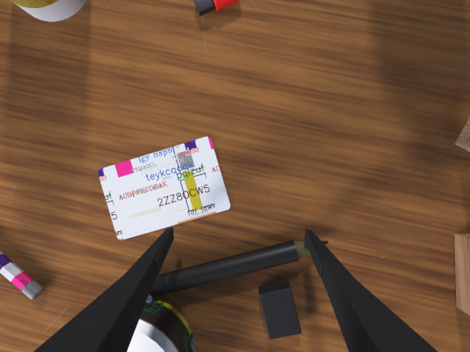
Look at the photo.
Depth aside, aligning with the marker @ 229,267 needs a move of 0.6cm to the left and 2.3cm down.
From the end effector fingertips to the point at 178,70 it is 12.1cm.
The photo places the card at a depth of 17.8cm.
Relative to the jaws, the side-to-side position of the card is 5.4cm to the left.
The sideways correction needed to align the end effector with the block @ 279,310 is 2.7cm to the right.
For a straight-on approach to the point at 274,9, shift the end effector 2.3cm to the right and 14.0cm up.
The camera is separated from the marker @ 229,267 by 16.4cm.
